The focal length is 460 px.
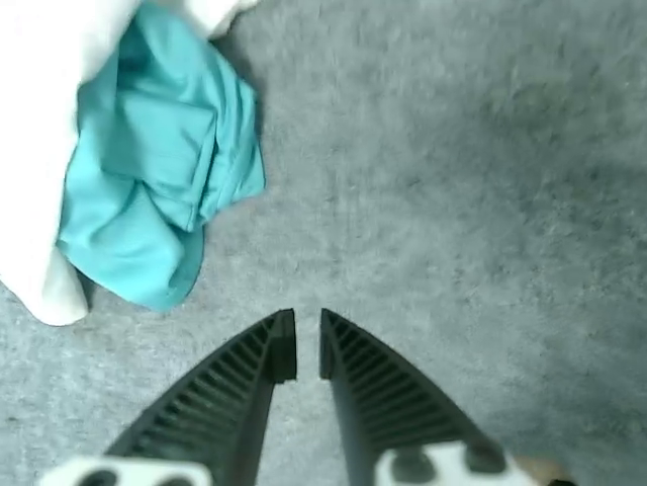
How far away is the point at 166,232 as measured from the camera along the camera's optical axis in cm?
24.6

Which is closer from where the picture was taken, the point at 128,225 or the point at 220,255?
the point at 128,225

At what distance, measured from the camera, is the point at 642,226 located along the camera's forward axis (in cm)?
23.0

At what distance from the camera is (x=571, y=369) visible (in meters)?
0.24

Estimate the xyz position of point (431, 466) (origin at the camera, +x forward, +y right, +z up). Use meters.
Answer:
(0.074, 0.018, -0.036)

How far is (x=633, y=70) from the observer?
0.743 feet

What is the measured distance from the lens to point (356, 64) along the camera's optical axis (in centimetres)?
25.1

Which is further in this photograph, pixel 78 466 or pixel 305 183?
pixel 305 183

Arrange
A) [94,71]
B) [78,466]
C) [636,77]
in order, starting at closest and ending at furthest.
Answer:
1. [78,466]
2. [94,71]
3. [636,77]

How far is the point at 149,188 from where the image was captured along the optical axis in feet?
0.81

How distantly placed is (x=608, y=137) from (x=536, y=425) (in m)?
0.15

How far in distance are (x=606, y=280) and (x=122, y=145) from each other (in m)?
0.26

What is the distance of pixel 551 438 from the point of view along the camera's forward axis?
243 mm

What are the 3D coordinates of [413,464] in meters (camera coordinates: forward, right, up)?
(0.075, 0.015, -0.036)

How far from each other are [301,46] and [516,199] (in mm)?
144

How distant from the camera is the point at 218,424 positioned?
8.7 centimetres

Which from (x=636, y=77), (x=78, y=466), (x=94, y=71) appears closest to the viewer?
(x=78, y=466)

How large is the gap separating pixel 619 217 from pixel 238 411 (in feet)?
0.73

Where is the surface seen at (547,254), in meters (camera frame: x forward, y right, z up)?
(0.239, 0.118, -0.005)

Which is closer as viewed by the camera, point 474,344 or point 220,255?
point 474,344

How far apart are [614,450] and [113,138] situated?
0.30 metres

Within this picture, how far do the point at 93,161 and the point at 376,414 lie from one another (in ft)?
0.62

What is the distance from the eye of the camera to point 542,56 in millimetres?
234
